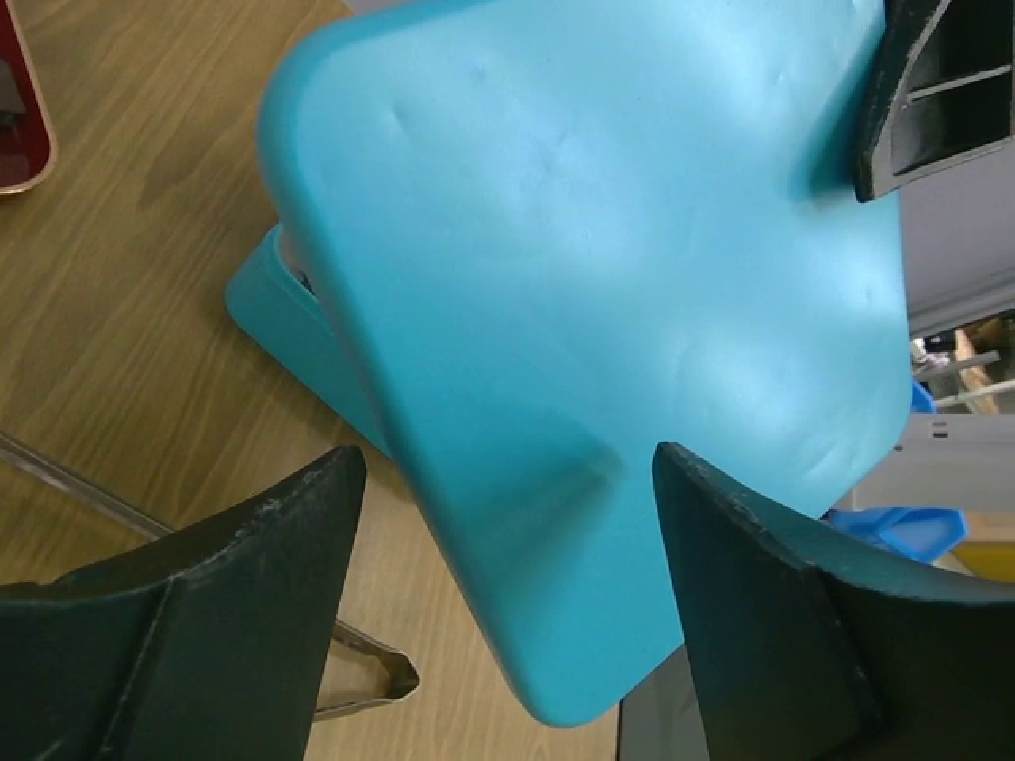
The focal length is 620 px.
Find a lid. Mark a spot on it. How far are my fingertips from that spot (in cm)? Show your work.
Where the fingertips would meet: pixel (505, 459), depth ~ 14.9 cm
Lid: pixel (619, 286), depth ~ 14.8 cm
Forward = object depth - fingertip depth = 14.8 - 14.9 = -0.1 cm
Right of the fingertips ~ 2.7 cm
Down from the fingertips ~ -4.1 cm
Straight-line distance = sqrt(forward**2 + right**2 + down**2) = sqrt((-0.1)**2 + 2.7**2 + (-4.1)**2) = 4.9 cm
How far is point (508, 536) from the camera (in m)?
0.15
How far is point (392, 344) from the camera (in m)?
0.12
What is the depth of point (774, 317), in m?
0.18
